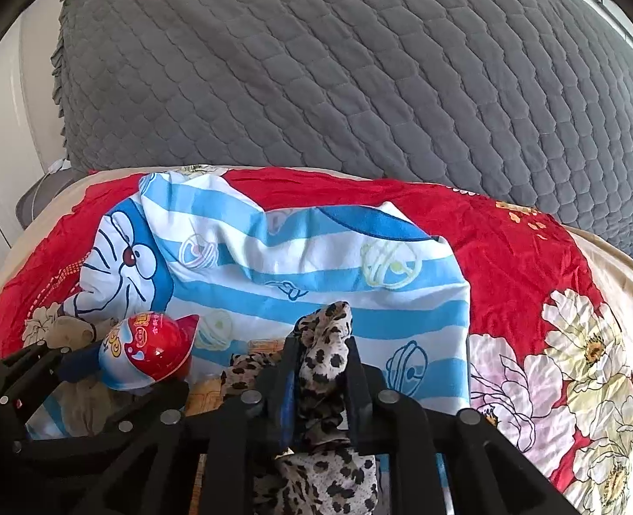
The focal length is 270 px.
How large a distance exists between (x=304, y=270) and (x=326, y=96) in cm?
30.0

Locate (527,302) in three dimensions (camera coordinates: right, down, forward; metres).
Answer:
(0.195, 0.038, 0.188)

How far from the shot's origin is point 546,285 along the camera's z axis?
19.6 centimetres

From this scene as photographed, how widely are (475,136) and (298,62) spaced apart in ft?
0.958

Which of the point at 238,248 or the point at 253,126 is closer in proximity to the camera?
the point at 238,248

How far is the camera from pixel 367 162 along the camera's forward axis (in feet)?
1.301

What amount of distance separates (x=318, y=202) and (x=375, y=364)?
0.614ft

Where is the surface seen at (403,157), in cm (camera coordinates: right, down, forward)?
(13.4, -15.7, 38.1)

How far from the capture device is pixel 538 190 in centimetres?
34.9

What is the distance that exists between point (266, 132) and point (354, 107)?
0.144m

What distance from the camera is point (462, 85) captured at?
0.295 meters

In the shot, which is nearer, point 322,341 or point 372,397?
point 372,397

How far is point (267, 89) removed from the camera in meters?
0.349

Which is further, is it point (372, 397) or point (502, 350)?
point (502, 350)

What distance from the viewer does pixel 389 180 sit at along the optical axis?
342 mm

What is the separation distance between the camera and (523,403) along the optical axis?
130 mm

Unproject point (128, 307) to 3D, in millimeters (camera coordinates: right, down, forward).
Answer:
(-168, 41, 193)

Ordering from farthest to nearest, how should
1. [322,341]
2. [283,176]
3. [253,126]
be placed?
[253,126] > [283,176] > [322,341]

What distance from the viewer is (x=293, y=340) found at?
11.2cm

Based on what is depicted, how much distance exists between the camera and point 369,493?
66mm

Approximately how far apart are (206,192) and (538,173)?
50.6 centimetres

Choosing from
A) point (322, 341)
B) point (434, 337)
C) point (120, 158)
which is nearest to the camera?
point (322, 341)

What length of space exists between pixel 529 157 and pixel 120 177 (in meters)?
0.748
